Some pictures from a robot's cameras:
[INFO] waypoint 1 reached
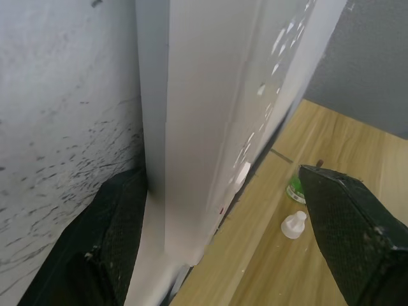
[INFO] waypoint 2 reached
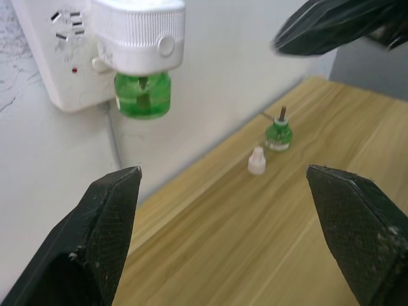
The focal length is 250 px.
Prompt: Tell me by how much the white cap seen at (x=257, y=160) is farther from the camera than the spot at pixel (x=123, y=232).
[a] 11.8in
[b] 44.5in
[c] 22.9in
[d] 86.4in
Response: a

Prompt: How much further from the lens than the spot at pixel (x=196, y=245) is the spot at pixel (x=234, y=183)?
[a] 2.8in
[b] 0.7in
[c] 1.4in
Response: a

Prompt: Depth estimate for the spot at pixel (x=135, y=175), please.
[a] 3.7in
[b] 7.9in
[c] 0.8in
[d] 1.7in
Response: a

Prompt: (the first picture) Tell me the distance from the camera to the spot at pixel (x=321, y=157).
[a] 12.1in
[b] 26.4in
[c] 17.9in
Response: c

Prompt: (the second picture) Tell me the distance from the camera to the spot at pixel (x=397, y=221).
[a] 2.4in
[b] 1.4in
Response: a

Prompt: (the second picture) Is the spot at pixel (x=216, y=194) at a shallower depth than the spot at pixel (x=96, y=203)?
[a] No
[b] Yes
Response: a

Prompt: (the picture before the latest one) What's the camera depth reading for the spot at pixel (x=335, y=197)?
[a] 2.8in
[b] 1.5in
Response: a

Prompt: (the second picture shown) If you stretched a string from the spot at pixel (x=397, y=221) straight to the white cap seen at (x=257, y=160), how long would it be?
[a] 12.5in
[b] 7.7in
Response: a

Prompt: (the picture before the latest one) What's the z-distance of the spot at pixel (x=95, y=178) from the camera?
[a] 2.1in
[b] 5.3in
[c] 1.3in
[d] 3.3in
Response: d

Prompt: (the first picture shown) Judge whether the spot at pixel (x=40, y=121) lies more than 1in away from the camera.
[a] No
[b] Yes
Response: b

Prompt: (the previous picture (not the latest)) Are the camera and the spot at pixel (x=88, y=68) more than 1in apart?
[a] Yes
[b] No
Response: a

